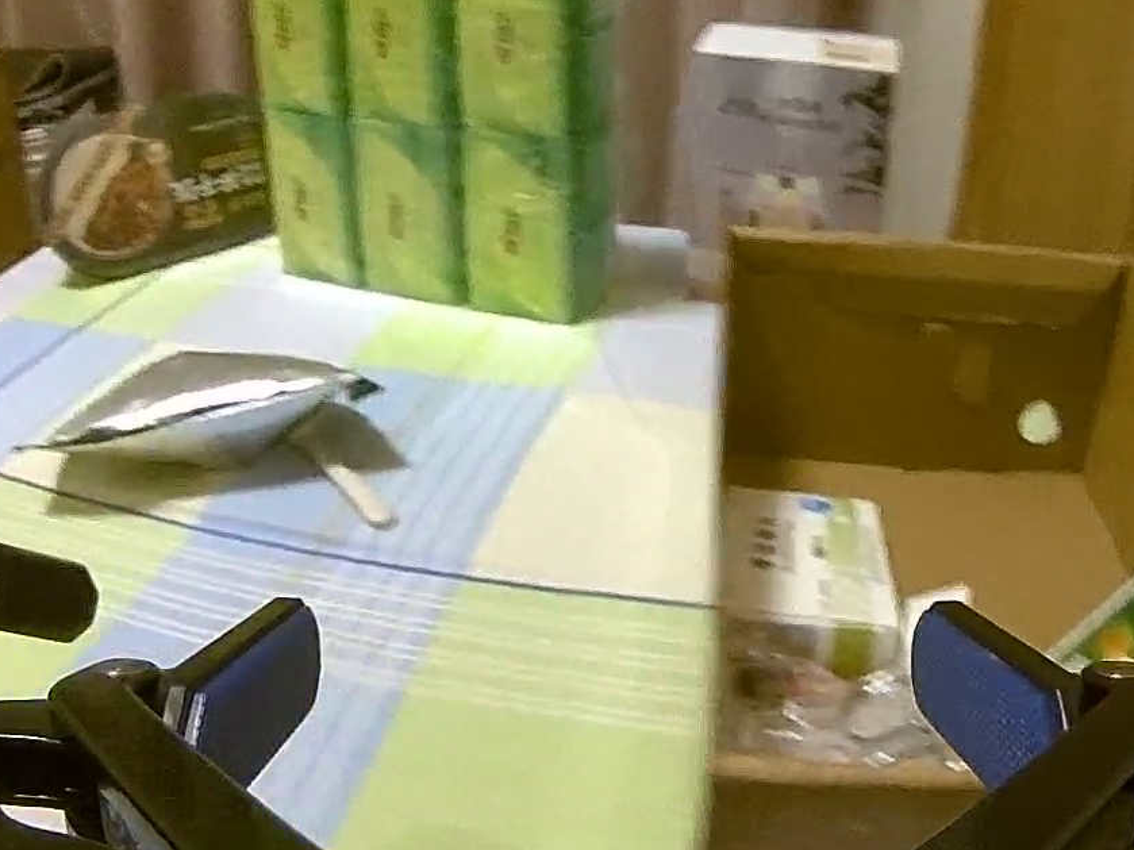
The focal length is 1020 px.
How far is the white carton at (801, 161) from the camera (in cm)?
67.8
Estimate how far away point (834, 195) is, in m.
0.653
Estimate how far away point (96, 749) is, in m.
0.070
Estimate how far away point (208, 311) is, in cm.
68.5
